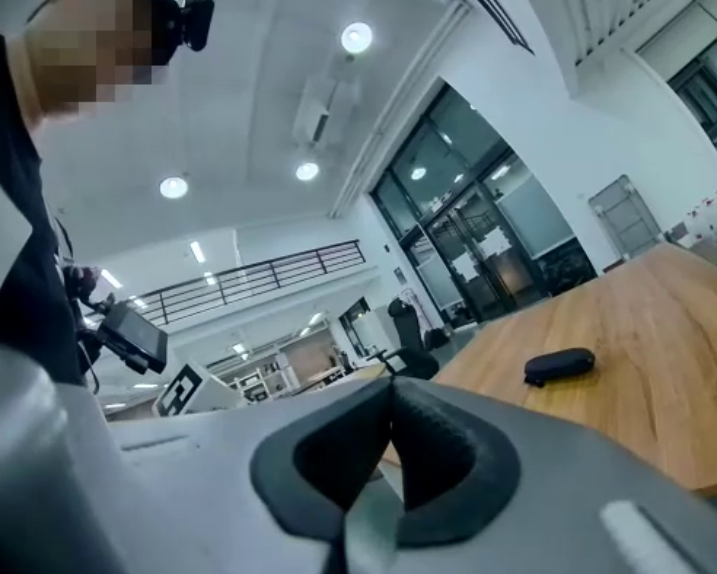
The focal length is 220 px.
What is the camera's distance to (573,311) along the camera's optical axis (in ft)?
1.795

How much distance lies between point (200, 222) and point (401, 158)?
449.3 cm

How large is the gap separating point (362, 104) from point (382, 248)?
312.7cm

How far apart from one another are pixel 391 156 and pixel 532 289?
3902 mm

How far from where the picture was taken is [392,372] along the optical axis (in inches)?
78.86

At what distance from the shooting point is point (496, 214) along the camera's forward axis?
3107 millimetres

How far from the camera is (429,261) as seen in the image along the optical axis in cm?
457.8

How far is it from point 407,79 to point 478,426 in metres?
4.647

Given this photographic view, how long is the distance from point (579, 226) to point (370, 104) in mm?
4236

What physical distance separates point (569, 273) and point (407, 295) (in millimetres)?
3246

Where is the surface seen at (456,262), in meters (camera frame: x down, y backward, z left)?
(-0.467, -4.048, -1.938)

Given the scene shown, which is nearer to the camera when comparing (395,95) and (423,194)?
(395,95)

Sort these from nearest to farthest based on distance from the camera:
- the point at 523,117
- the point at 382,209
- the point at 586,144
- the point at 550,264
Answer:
the point at 586,144
the point at 523,117
the point at 550,264
the point at 382,209

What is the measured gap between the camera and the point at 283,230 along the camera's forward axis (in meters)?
5.043

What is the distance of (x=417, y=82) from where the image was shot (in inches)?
116.37

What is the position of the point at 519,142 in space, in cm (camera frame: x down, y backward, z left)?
(-206.6, -221.9, -222.8)

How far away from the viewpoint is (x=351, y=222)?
5.698 meters

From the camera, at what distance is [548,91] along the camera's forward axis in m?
1.554

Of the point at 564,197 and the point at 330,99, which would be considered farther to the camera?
the point at 330,99

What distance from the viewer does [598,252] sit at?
1.848 m

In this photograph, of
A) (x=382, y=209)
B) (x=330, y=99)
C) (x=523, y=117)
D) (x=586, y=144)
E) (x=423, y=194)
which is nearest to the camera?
(x=586, y=144)

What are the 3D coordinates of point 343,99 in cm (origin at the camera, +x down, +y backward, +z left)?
(-340.7, -328.2, 40.4)
